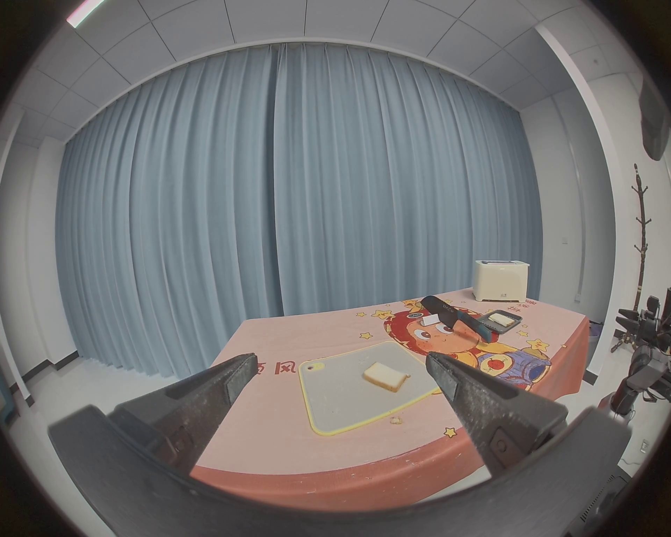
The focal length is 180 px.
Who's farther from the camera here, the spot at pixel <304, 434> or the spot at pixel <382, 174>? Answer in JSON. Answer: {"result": "spot at pixel <382, 174>"}
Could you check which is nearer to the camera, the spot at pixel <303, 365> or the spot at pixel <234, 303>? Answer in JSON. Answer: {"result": "spot at pixel <303, 365>"}
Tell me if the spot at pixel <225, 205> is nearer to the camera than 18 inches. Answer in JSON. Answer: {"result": false}
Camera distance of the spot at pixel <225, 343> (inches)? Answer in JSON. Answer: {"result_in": 45.8}
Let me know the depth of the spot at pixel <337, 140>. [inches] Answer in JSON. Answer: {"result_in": 43.1}
